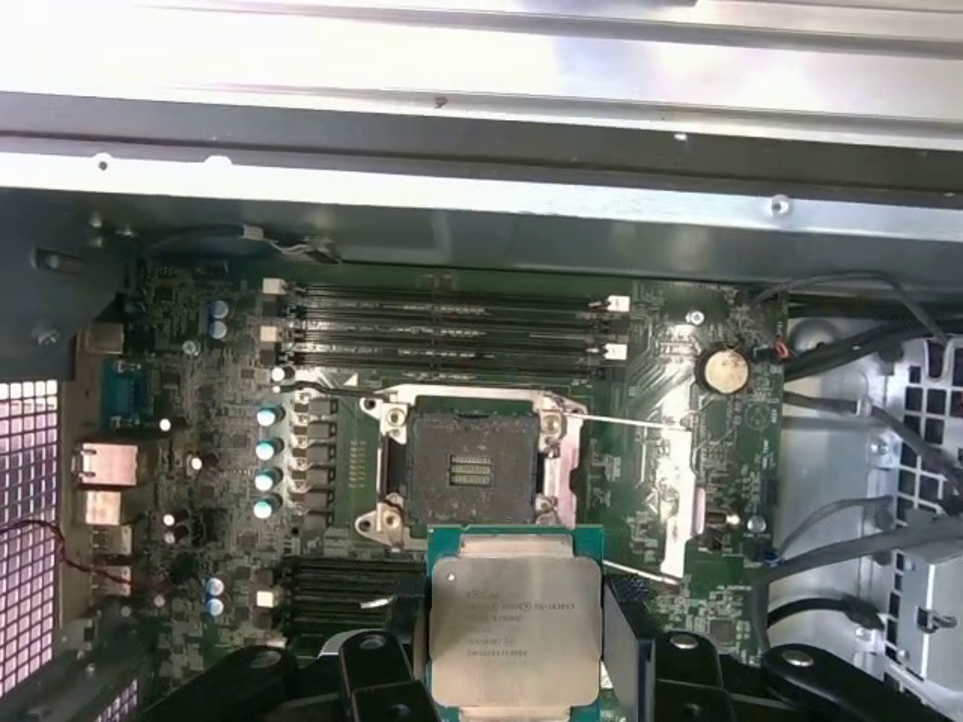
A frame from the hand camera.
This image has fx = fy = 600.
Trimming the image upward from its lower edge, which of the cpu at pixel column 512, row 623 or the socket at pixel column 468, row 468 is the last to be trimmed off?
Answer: the socket
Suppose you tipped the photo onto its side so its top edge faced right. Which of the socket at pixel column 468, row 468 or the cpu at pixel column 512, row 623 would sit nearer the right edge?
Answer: the socket
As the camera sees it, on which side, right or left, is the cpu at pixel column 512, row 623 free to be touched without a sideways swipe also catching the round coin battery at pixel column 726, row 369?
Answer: left
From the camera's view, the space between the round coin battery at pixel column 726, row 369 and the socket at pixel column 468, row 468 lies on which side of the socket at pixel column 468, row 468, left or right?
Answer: right
